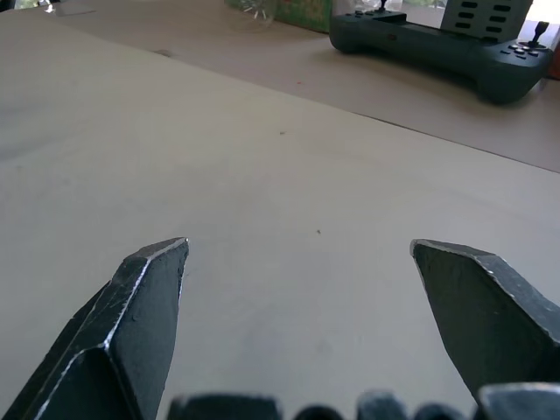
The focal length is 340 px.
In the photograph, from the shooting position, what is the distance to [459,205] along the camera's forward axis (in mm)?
184

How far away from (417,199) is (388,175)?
0.03 meters

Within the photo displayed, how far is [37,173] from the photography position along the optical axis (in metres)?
0.21

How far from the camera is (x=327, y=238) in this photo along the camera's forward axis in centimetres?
17.0

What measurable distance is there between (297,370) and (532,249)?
12.7 cm

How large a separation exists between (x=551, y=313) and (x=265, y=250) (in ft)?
0.39

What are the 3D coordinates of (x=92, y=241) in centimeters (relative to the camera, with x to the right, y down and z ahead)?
(-9.6, 1.7, 17.3)

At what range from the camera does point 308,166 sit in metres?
0.21

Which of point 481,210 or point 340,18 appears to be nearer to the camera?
point 481,210

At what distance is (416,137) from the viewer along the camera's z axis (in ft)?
0.78

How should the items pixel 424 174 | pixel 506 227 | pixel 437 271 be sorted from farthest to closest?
pixel 424 174, pixel 506 227, pixel 437 271

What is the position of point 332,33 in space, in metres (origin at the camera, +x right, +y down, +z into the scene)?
(0.057, -0.193, 0.378)

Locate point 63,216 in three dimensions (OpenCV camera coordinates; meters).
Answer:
(-0.120, 0.005, 0.186)

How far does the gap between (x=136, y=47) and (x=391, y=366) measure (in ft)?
1.35

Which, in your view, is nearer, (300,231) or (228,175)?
(300,231)

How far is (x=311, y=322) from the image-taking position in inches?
5.39

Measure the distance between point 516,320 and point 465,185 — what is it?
0.501 ft

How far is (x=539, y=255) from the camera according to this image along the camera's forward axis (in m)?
0.16

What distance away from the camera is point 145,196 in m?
0.20

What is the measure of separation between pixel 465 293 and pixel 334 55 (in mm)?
352

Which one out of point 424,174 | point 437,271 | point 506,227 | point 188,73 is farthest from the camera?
point 188,73

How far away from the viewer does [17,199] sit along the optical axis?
19.7 centimetres

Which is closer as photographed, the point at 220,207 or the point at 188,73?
the point at 220,207
